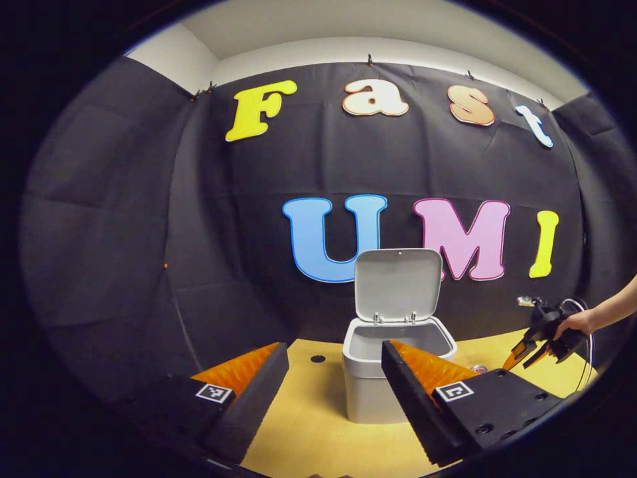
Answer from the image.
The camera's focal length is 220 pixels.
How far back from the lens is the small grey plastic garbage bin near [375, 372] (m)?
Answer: 0.275 metres
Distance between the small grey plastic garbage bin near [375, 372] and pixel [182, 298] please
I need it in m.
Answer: 0.721 metres
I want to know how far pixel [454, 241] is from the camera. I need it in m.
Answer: 0.580 metres
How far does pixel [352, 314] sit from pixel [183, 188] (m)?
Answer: 0.829 metres
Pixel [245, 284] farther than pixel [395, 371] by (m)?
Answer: 0.680 metres
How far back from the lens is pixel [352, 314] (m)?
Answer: 0.711 metres
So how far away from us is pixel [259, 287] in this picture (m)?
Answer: 0.773 metres
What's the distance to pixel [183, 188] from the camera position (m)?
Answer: 0.675 metres
